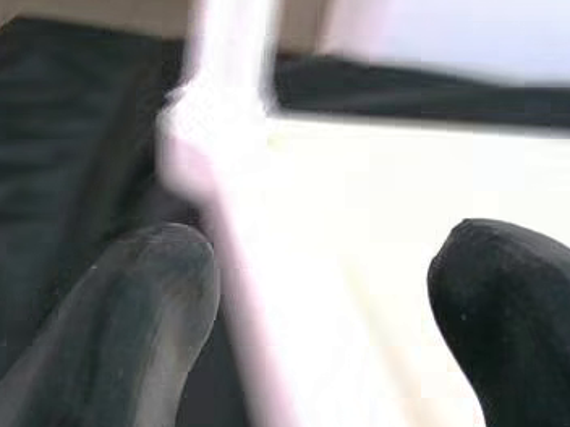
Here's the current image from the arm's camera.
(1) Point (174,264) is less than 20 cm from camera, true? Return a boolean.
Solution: True
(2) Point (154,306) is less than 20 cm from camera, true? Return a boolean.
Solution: True
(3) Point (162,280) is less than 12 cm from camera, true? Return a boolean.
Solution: True
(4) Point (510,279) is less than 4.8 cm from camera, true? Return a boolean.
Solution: False
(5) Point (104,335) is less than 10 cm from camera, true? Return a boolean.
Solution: True
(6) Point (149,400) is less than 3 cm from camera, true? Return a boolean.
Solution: False
